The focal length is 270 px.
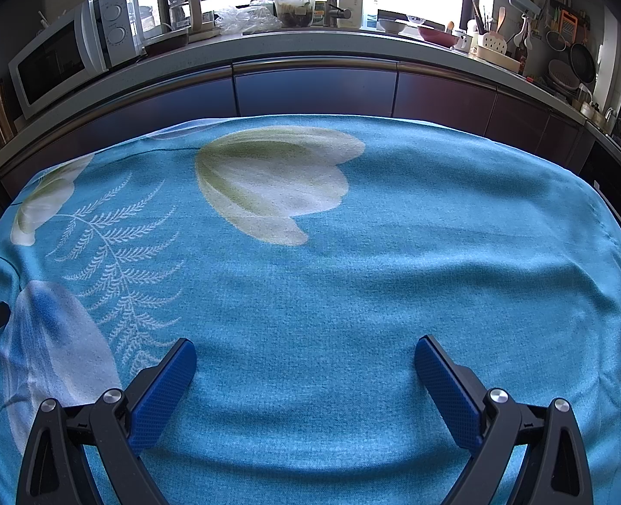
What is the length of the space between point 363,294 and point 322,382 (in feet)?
0.16

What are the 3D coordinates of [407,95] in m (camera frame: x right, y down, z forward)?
(0.220, -0.357, 0.499)

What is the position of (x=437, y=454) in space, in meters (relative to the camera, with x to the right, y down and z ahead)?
(0.054, 0.083, 0.078)

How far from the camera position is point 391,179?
0.18 metres

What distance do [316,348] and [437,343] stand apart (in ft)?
0.17

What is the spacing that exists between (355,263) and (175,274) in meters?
0.10

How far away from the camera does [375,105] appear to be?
0.51 meters

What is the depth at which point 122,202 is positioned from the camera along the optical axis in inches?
7.04

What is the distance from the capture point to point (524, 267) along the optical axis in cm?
13.5

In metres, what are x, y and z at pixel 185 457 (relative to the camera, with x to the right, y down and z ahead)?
(-0.052, 0.084, 0.077)

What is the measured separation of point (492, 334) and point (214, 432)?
14.3cm

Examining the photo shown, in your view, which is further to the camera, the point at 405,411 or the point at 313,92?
the point at 313,92

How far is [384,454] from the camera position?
8.0cm

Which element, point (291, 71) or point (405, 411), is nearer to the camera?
point (405, 411)

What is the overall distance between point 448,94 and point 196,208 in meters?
0.64

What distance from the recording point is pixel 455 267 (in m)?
0.14

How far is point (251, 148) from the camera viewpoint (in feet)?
0.66

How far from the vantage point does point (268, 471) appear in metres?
0.08

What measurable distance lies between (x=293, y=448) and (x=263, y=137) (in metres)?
0.21

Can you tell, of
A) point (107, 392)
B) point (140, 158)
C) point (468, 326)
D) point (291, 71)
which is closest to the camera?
point (107, 392)

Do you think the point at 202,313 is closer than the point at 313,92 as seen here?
Yes

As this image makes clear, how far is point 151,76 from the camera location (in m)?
0.35

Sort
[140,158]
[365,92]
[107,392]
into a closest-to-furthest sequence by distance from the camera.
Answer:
[107,392] → [140,158] → [365,92]
